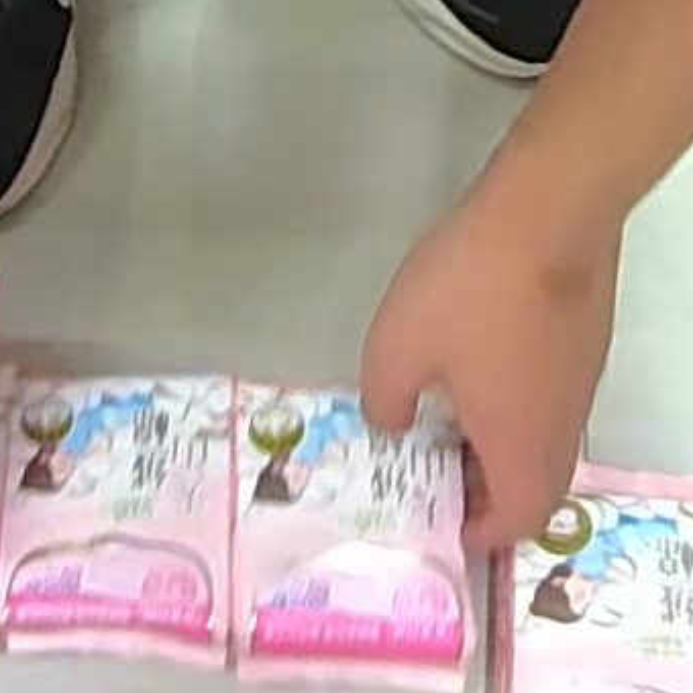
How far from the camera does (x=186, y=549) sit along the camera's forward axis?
0.47 metres

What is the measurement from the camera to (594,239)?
1.306 ft

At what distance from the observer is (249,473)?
48.5cm

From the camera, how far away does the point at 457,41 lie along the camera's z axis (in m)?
0.63

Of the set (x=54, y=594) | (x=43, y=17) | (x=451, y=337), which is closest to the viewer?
(x=451, y=337)

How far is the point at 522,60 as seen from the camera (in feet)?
2.05

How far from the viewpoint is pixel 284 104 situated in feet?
2.08

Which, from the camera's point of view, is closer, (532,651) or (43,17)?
(532,651)

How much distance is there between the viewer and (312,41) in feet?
2.12

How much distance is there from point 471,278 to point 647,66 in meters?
0.09

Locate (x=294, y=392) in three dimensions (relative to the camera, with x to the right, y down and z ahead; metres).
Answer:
(-0.022, 0.019, 0.498)

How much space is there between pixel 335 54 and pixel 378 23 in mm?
29

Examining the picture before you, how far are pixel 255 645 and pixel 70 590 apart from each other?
7.8cm

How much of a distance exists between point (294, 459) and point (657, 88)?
0.21m

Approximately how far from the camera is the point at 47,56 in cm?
57.7

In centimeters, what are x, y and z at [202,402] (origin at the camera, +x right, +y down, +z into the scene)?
(-6.2, 2.4, 50.4)

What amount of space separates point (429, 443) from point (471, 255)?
0.400ft

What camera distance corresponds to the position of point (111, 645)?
0.48 m

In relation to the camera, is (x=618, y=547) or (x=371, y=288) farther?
(x=371, y=288)

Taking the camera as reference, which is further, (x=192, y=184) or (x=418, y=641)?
(x=192, y=184)

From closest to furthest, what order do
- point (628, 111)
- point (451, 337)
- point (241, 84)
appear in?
1. point (628, 111)
2. point (451, 337)
3. point (241, 84)

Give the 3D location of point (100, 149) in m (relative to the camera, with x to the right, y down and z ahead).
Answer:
(-0.128, -0.103, 0.609)

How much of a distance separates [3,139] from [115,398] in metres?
0.16
